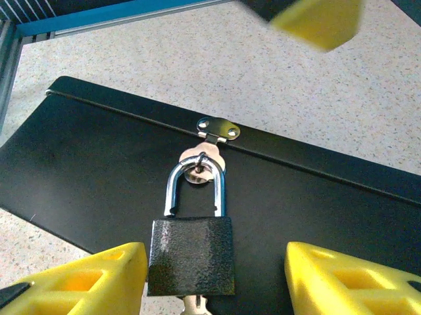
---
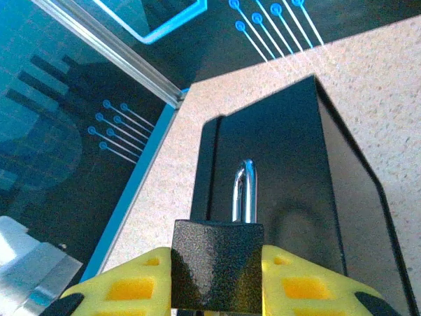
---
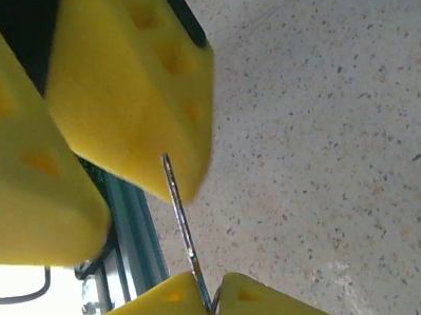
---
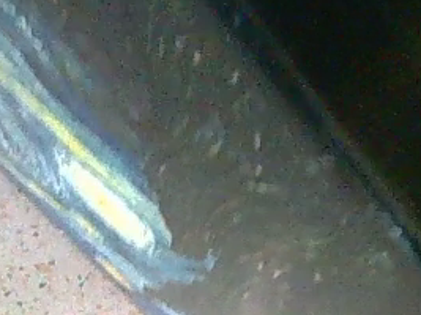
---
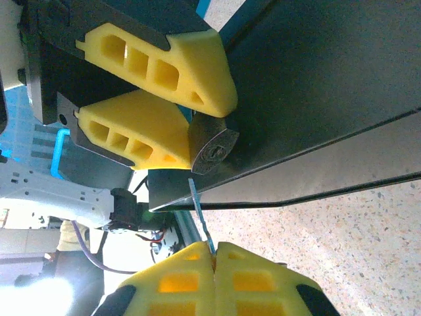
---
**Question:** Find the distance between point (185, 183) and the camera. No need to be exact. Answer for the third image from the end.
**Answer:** 89 mm

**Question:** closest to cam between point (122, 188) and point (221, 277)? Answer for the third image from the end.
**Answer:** point (221, 277)

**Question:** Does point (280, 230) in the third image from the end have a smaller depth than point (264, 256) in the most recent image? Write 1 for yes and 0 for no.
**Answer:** 1

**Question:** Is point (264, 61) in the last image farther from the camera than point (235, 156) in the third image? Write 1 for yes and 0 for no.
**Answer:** 0

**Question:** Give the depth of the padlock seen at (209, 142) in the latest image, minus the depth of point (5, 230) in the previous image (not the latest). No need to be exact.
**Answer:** -107 mm

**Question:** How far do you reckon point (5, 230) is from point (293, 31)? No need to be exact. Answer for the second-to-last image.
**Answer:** 180 mm

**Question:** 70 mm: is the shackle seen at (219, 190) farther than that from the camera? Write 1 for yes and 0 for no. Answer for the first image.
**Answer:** 1

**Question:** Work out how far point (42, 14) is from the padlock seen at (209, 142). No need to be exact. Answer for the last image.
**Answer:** 82 mm

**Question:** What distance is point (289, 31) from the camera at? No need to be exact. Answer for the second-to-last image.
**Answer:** 62 mm

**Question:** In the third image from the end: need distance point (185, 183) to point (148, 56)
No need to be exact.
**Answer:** 29 mm

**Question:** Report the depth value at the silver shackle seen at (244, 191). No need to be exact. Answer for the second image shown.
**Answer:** 108 mm

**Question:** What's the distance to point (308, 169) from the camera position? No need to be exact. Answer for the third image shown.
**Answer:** 242 mm

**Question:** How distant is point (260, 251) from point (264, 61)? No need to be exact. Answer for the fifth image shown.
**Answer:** 280 mm

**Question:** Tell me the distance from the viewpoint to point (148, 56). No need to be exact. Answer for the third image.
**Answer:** 89 mm

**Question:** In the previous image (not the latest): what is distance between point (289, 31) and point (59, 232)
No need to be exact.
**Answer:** 179 mm

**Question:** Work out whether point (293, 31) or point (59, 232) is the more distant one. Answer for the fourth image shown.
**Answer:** point (59, 232)

